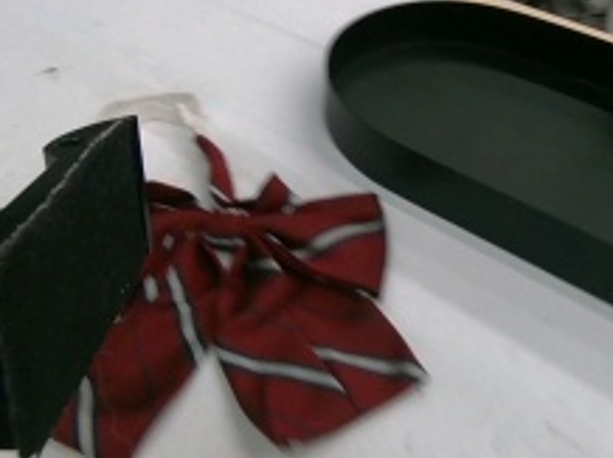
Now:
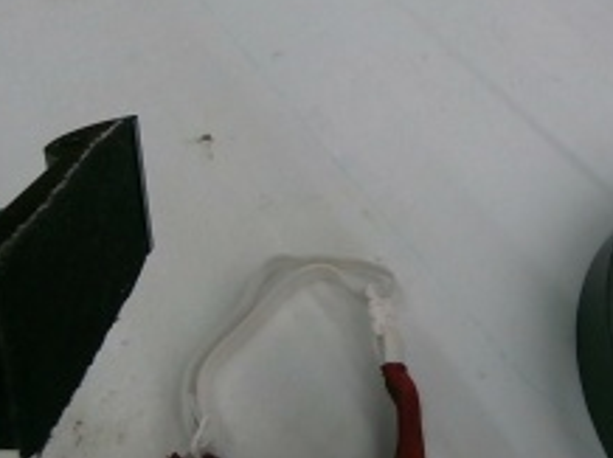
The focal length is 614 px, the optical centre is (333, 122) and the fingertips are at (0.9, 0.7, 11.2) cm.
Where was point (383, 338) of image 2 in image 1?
[193, 127]
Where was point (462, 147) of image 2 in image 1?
[238, 48]
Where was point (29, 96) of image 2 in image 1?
out of view
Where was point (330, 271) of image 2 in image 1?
[153, 105]
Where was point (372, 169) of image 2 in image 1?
[177, 65]
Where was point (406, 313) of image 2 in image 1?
[208, 121]
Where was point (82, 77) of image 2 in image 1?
out of view
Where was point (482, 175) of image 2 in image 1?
[253, 58]
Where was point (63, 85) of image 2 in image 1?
out of view
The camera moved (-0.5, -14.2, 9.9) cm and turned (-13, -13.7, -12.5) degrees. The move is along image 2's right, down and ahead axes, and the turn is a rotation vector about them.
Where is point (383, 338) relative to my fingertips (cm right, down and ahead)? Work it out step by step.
Same point in image 1: (193, 127)
Lens distortion: small
Corrected for the turn = (193, 127) rotated by (13, 13.7, 12.5) degrees = (357, -27)
Parallax in y = -27 - 338 = -365 px
Pixels from centre = -27 - 122 = -149 px
Depth = (focal length × move down - pixels from centre × move ahead) / parallax = (614 × (-14.2) - (-149) × 9.9) / (-365) = (-8718.8 - (-1475.1)) / (-365) = -7243.7 / (-365) = 19.8 cm
Right of the camera = (x - centre x) × depth / focal length = (383 - 333) × 19.8 / 614 = 1.6 cm
Down from the camera = (y - centre y) × depth / focal length = (338 - 122) × 19.8 / 614 = 7.0 cm
Offset = (right, down, depth) - fingertips = (1.6, 7.0, 19.8) - (0.9, 0.7, 11.2) = (0.7, 6.3, 8.6) cm
Would closing now pinch that exact spot? no
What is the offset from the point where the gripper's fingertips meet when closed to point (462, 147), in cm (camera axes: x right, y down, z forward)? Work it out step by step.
Same point in image 1: (238, 48)
Lens distortion: small
Corrected for the turn = (238, 48) rotated by (13, 13.7, 12.5) degrees = (419, -102)
Parallax in y = -102 - 147 = -249 px
Pixels from centre = -102 - 122 = -224 px
Depth = (focal length × move down - pixels from centre × move ahead) / parallax = (614 × (-14.2) - (-224) × 9.9) / (-249) = (-8718.8 - (-2217.6)) / (-249) = -6501.2 / (-249) = 26.1 cm
Right of the camera = (x - centre x) × depth / focal length = (462 - 333) × 26.1 / 614 = 5.5 cm
Down from the camera = (y - centre y) × depth / focal length = (147 - 122) × 26.1 / 614 = 1.1 cm
Offset = (right, down, depth) - fingertips = (5.5, 1.1, 26.1) - (0.9, 0.7, 11.2) = (4.6, 0.4, 14.9) cm
Would closing now pinch that exact spot? no
